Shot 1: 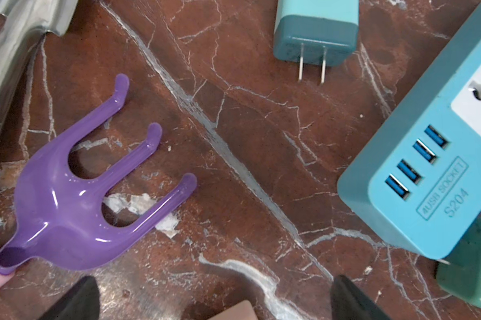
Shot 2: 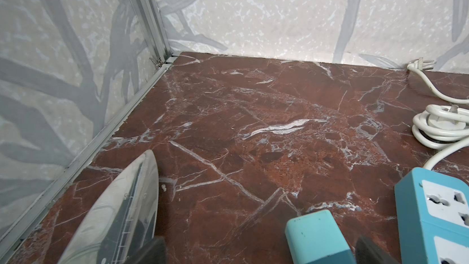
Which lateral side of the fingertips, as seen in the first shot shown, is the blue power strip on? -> Right.
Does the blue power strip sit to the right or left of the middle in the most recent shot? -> Right.
